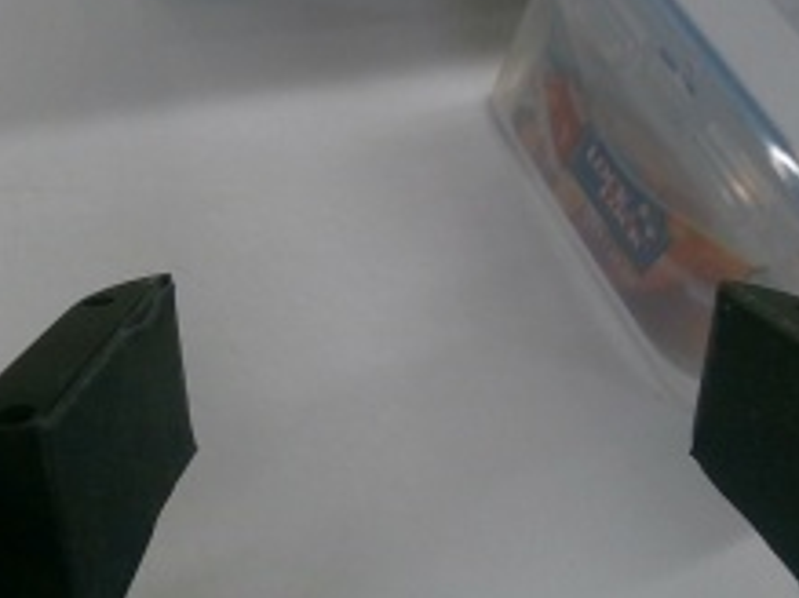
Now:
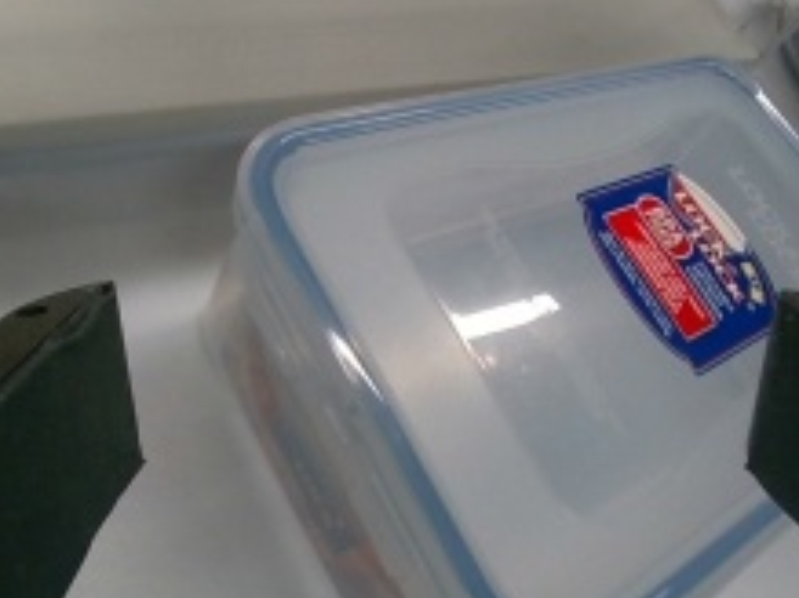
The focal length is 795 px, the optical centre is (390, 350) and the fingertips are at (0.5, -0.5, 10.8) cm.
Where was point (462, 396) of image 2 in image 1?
[792, 61]
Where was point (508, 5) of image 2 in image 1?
out of view
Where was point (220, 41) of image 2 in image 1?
out of view
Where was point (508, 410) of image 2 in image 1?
out of view
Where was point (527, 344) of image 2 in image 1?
out of view
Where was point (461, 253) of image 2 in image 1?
out of view
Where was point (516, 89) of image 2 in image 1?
out of view
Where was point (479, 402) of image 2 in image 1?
out of view
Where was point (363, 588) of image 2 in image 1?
[670, 300]
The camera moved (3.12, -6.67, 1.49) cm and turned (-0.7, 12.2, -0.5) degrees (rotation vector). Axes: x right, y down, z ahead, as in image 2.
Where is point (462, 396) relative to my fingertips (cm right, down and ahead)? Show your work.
Same point in image 1: (792, 61)
Lens distortion: small
Corrected for the turn = (792, 61) rotated by (0.7, -12.2, 0.5) degrees = (601, 76)
Disparity in y = 76 - 396 = -320 px
Pixels from centre = 76 - 350 = -274 px
Depth = (focal length · move down - pixels from centre · move ahead) / disparity = (795 · (-6.67) - (-274) · 1.49) / (-320) = (-5302.65 - (-408.26)) / (-320) = -4894.39 / (-320) = 15.3 cm
Right of the camera = (x - centre x) · depth / focal length = (462 - 390) · 15.3 / 795 = 1.4 cm
Down from the camera = (y - centre y) · depth / focal length = (396 - 350) · 15.3 / 795 = 0.9 cm
From the fingertips = (right, down, depth) - fingertips = (1.4, 0.9, 15.3) - (0.5, -0.5, 10.8) = (0.9, 1.4, 4.5) cm
Between the fingers? no
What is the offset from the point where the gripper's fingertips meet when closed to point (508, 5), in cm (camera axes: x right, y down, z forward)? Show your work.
Same point in image 1: out of view, so can't triangulate
Depth by eye ≈ 31.4 cm
Right of the camera = (x - centre x) · depth / focal length = (508 - 390) · 31.4 / 795 = 4.7 cm
Down from the camera = (y - centre y) · depth / focal length = (5 - 350) · 31.4 / 795 = -13.6 cm
From the fingertips = (right, down, depth) - fingertips = (4.7, -13.6, 31.4) - (0.5, -0.5, 10.8) = (4.2, -13.1, 20.6) cm
Between the fingers? no
